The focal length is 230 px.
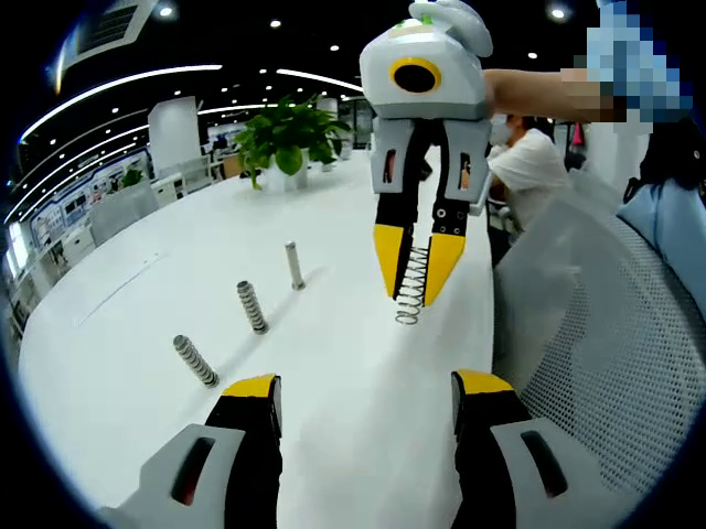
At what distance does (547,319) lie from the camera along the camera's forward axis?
17.7cm

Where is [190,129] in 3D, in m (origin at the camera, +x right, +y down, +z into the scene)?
(-3.691, -2.970, 3.319)

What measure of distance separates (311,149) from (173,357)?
61.9 cm

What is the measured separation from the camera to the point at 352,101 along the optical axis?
5.004m

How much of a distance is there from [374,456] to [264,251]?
330 millimetres

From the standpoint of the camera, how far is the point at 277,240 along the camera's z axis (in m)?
0.389

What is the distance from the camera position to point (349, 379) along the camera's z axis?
17.8 centimetres

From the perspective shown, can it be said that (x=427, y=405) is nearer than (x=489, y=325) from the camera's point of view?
Yes

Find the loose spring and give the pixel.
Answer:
[410, 303]

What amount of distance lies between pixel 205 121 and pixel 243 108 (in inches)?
42.99

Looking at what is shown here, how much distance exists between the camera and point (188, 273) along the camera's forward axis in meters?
0.307

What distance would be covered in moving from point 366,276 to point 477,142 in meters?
0.211

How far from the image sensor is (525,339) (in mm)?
189

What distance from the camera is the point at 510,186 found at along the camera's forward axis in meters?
0.612

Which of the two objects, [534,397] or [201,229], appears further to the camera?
[201,229]

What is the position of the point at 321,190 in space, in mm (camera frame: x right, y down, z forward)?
(-123, -234, 667)

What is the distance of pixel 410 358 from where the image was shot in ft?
0.635

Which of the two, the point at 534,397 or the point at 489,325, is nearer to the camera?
the point at 534,397
